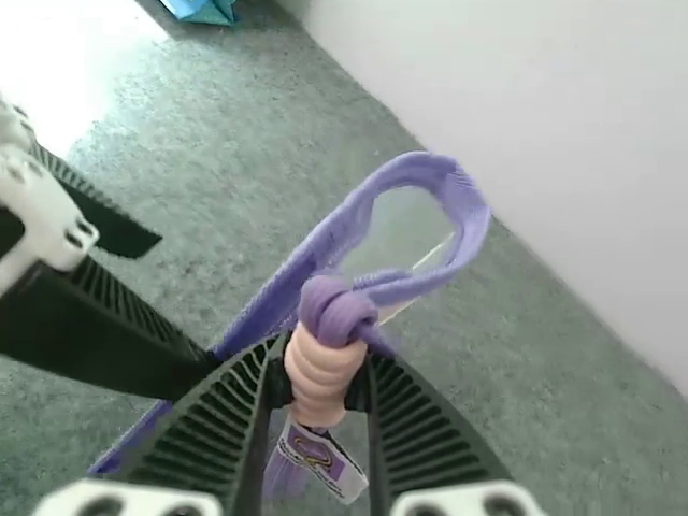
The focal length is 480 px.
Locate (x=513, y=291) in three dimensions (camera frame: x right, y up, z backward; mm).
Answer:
(157, -33, -479)

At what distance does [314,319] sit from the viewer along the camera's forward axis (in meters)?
0.11

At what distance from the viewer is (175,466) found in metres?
0.08

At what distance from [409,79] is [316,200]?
201mm

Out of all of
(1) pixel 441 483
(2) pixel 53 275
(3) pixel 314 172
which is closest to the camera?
(1) pixel 441 483

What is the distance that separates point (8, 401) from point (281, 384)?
24.6cm

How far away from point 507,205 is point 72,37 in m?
0.46

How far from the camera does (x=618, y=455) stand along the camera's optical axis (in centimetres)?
41.4

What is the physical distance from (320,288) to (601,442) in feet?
1.33

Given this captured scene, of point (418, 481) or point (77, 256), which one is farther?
point (77, 256)

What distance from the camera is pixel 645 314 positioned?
47.8cm

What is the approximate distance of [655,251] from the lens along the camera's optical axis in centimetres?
44.9

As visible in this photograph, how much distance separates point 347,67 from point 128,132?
0.29 m

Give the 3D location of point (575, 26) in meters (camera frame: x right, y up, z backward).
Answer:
(0.191, 0.201, -0.420)

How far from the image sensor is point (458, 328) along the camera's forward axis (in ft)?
1.40

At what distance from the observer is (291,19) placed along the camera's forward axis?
24.11 inches

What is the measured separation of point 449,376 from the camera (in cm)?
39.6

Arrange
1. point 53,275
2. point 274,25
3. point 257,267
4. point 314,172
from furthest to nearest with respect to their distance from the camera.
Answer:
point 274,25
point 314,172
point 257,267
point 53,275

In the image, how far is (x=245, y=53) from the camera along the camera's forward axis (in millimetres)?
539

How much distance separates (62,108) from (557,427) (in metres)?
0.49

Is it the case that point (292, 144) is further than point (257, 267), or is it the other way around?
point (292, 144)

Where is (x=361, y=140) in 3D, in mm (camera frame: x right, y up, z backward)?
(8, 128, -526)

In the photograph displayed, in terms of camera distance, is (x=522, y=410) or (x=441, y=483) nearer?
(x=441, y=483)
